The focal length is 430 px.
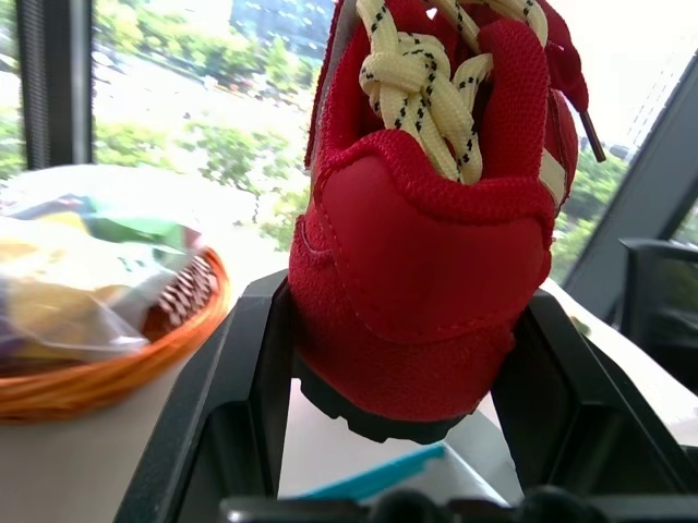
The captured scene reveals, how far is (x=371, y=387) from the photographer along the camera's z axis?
0.081m

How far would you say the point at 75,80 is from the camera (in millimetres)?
597

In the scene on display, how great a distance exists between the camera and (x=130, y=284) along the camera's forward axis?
302 mm

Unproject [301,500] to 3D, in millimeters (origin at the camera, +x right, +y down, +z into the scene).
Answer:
(-6, 29, 53)

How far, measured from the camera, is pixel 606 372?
0.223 ft

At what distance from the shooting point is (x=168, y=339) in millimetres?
307

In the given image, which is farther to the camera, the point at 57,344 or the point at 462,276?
the point at 57,344

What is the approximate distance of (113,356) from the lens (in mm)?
282

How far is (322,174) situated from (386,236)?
0.020 m

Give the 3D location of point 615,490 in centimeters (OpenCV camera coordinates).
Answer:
(4.0, 3.4, 6.4)

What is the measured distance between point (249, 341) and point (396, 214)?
32 millimetres

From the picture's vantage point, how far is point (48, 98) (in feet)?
1.891

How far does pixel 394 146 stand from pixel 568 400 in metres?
0.048

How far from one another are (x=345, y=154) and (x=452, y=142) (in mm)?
19

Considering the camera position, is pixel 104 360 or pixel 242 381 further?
pixel 104 360

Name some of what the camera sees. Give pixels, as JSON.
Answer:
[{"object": "clear bag", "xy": [87, 284]}]

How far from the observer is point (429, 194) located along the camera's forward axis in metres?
0.062

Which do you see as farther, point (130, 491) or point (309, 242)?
point (309, 242)
